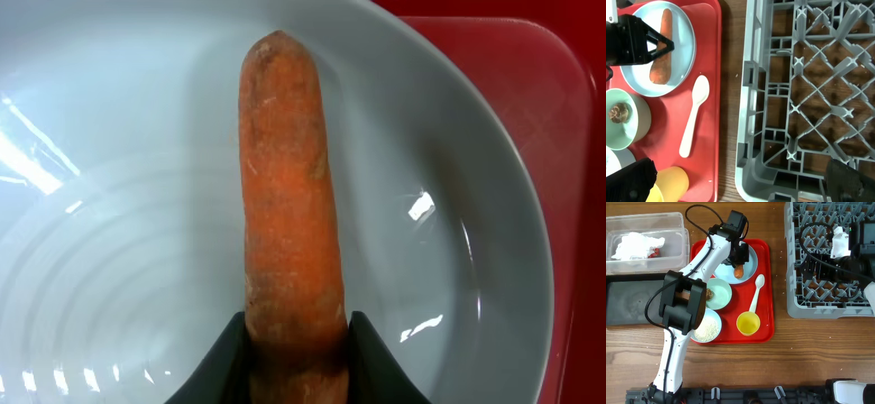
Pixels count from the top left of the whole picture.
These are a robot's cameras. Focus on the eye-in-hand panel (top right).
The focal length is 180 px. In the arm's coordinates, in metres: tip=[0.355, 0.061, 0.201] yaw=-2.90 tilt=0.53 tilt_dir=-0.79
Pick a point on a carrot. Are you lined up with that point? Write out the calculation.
Carrot: at (658, 70)
Where the gripper would land: (776, 124)
Offset right in the picture ≈ -0.206 m
Offset up in the picture ≈ 0.092 m
Picture right, in the arm's axes = (cos(yaw), sin(yaw)) = (cos(-2.90), sin(-2.90)) = (-0.971, -0.239)
Picture up, in the arm's axes = (-sin(yaw), cos(yaw)) = (0.239, -0.971)
Move = offset right × picture right + offset up × picture up = -0.206 × (-0.971, -0.239) + 0.092 × (0.239, -0.971) = (0.222, -0.040) m
Target = tip + move = (0.355, 0.061) + (0.222, -0.040) = (0.577, 0.021) m
Length of the move = √(0.222² + (-0.040)²) = 0.226 m
Lined up (within 0.02 m)? 0.226 ≥ 0.02, so no
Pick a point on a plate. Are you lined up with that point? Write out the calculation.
Plate: at (683, 56)
Where the gripper would land: (776, 124)
Offset right in the picture ≈ -0.177 m
Offset up in the picture ≈ 0.124 m
Picture right, in the arm's axes = (cos(yaw), sin(yaw)) = (cos(-2.90), sin(-2.90)) = (-0.971, -0.239)
Picture up, in the arm's axes = (-sin(yaw), cos(yaw)) = (0.239, -0.971)
Move = offset right × picture right + offset up × picture up = -0.177 × (-0.971, -0.239) + 0.124 × (0.239, -0.971) = (0.202, -0.078) m
Target = tip + move = (0.355, 0.061) + (0.202, -0.078) = (0.557, -0.017) m
Length of the move = √(0.202² + (-0.078)²) = 0.217 m
Lined up (within 0.02 m)? 0.217 ≥ 0.02, so no
